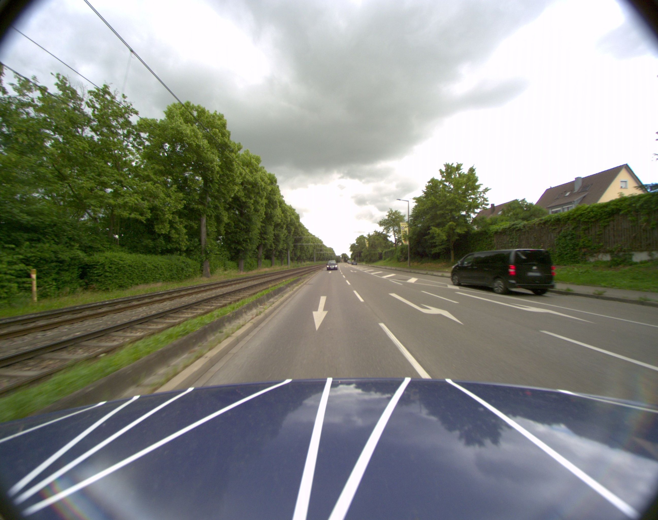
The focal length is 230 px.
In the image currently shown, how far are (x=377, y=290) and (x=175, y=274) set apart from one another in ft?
48.9

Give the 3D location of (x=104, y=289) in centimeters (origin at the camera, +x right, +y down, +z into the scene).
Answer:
(-1242, 149, 1269)

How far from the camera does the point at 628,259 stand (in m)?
11.8

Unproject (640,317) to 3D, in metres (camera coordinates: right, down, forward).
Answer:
(8.62, 1.53, 6.41)

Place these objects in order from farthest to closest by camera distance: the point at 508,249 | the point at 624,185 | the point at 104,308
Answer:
the point at 624,185, the point at 508,249, the point at 104,308

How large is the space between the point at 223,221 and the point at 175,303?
46.0 feet

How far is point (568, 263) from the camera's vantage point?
778 cm

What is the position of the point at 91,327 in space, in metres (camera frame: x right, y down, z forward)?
(-7.10, 1.92, 6.86)

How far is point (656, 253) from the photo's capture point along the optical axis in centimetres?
1073

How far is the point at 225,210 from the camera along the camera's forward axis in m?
26.6

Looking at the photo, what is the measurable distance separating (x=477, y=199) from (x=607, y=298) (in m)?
18.8

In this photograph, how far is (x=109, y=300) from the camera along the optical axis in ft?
36.1

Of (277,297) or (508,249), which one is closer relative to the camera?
(277,297)

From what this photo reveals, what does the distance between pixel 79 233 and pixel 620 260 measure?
28458mm

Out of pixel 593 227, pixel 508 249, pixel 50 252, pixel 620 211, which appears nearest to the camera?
pixel 50 252

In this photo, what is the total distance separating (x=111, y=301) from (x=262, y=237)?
26381mm

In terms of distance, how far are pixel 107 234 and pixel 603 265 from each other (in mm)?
31727

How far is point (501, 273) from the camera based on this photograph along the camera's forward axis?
9.48 meters

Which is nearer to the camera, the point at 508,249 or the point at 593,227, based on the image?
the point at 593,227

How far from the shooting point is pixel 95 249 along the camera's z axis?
1326cm

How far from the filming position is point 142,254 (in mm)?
16938

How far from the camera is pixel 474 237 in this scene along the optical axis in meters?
25.9

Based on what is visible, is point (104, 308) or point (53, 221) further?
point (53, 221)
